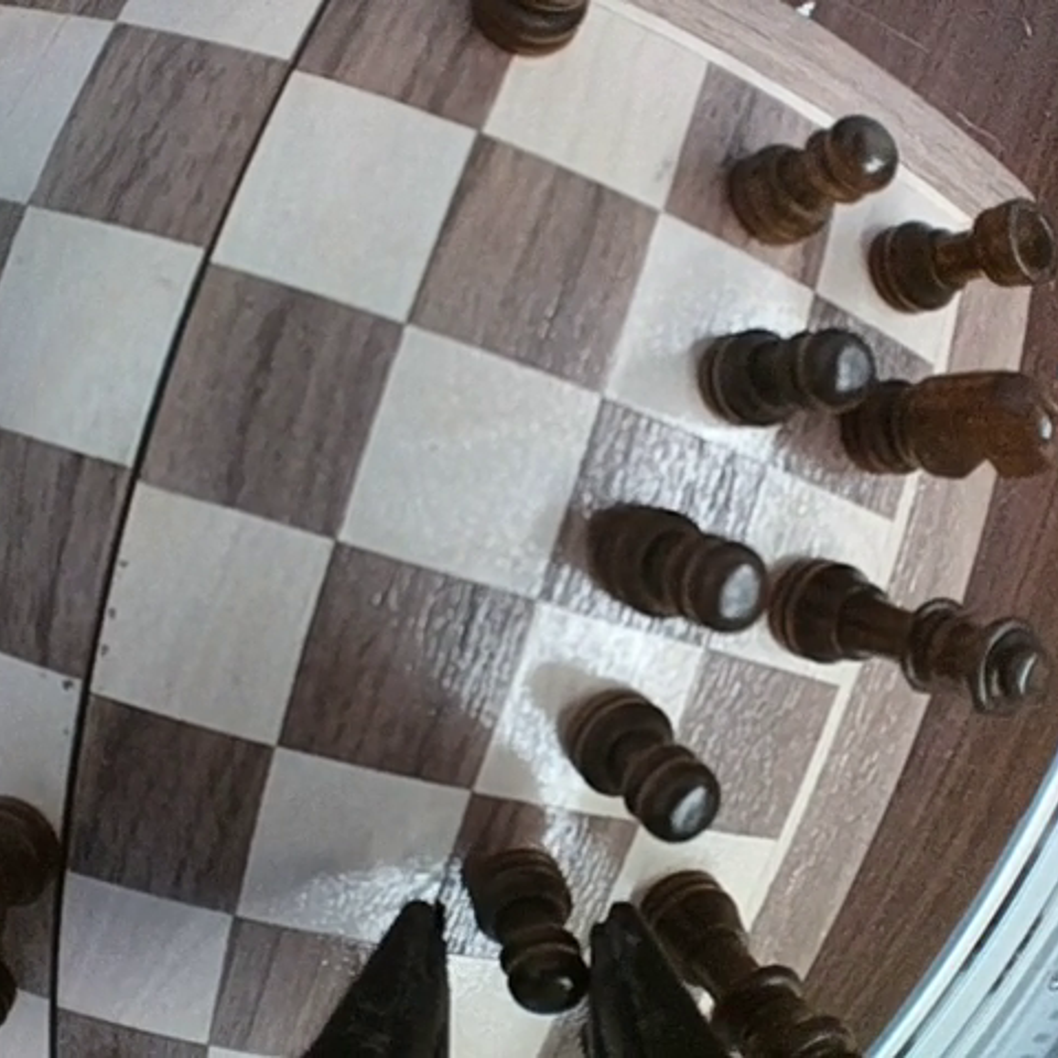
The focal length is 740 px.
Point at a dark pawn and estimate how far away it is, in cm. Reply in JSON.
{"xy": [627, 754], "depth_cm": 9.8}
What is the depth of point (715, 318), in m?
0.107
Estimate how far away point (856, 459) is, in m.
0.114
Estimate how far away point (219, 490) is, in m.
0.093
